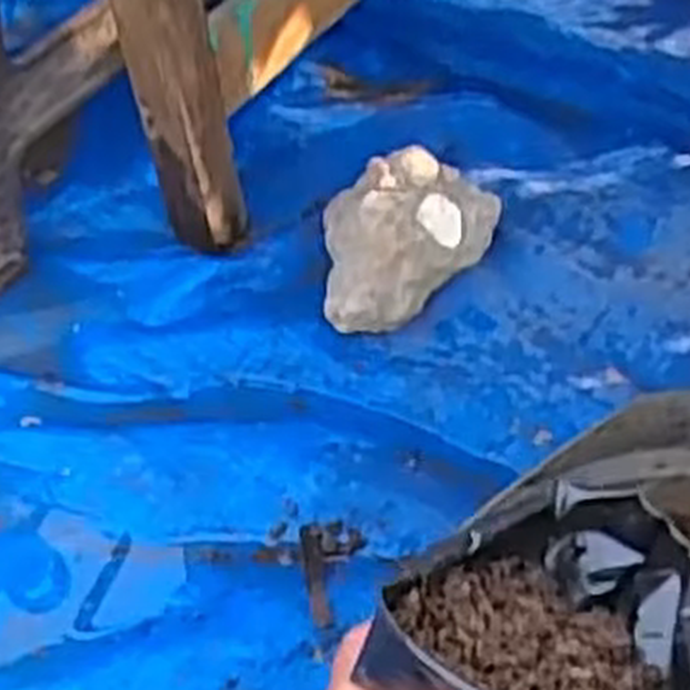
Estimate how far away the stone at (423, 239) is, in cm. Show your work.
Opposite edges: (405, 146), (404, 324)
True size ≈ 12.2 cm
Size in pixels = √((405 − 404)² + (324 − 146)²) = 178 px
Focal length ≈ 1250 px
Depth = focal length × true size / size in pixels = 1250 × 12.2 / 178 = 85.7 cm
